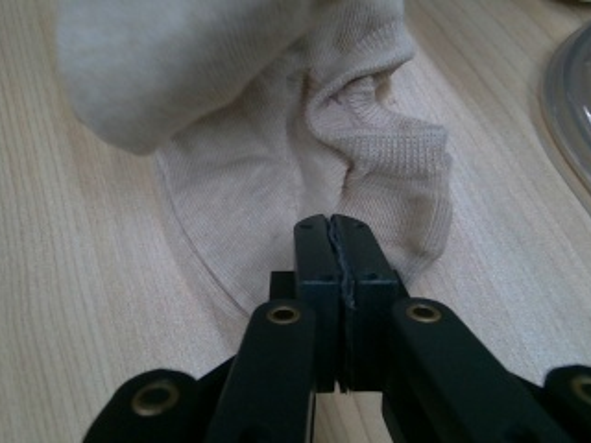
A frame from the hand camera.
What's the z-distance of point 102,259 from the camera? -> 12.1 cm
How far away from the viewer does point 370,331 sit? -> 6.5 cm
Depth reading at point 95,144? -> 13.3 cm
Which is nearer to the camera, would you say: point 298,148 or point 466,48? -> point 298,148
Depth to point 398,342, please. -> 6.0 cm
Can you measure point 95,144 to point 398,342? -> 11.8 cm
